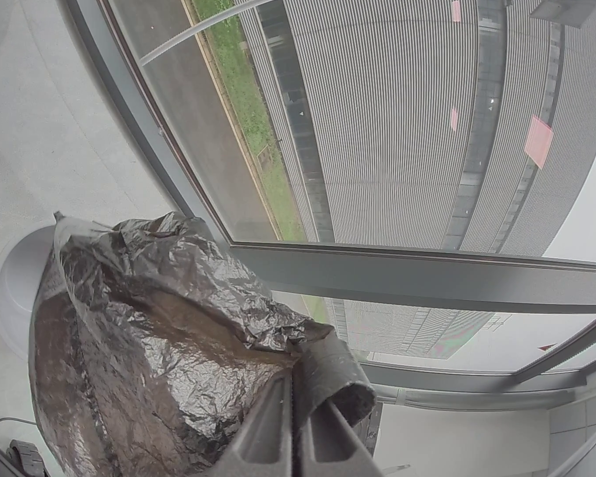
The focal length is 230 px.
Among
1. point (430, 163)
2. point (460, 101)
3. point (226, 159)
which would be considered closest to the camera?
point (460, 101)

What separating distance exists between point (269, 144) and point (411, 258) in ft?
1.819

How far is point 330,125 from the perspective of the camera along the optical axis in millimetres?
519

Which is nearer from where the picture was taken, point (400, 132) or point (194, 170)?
point (400, 132)

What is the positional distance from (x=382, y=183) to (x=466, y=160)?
0.721 ft

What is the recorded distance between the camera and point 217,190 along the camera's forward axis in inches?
30.44

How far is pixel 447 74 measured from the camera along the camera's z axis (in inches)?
13.85

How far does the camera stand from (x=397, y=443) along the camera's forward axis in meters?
1.359

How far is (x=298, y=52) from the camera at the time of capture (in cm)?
41.2

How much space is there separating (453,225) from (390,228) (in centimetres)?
19.0

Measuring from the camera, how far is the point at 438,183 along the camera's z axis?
0.529 metres

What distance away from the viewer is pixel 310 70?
0.435 m

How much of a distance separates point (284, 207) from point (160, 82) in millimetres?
534

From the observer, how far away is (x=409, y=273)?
666 mm

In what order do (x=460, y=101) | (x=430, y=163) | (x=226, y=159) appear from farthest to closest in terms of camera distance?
(x=226, y=159), (x=430, y=163), (x=460, y=101)

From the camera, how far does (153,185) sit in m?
0.615

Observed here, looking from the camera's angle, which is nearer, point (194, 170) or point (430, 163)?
point (430, 163)

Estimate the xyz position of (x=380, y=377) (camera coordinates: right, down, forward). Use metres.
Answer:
(0.743, 1.221, 1.753)

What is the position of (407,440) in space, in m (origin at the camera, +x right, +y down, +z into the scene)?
(0.932, 1.655, 1.366)

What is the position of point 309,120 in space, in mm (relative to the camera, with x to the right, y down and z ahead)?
(30, -286, 524)

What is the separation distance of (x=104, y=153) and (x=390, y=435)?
2469 mm

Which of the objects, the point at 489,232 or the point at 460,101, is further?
the point at 489,232

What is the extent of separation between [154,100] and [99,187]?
287 mm
